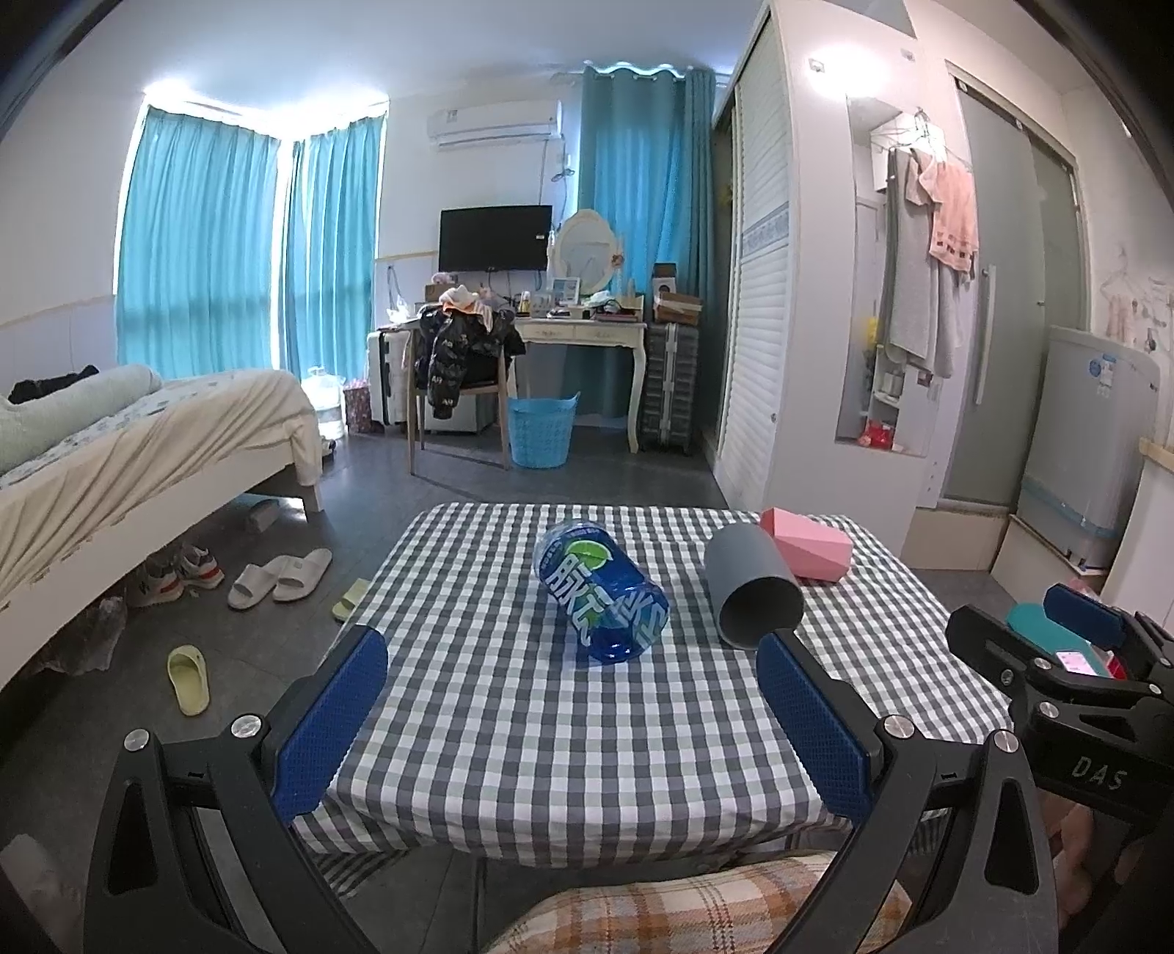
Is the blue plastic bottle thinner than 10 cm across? Yes.
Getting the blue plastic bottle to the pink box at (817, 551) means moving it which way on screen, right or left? right
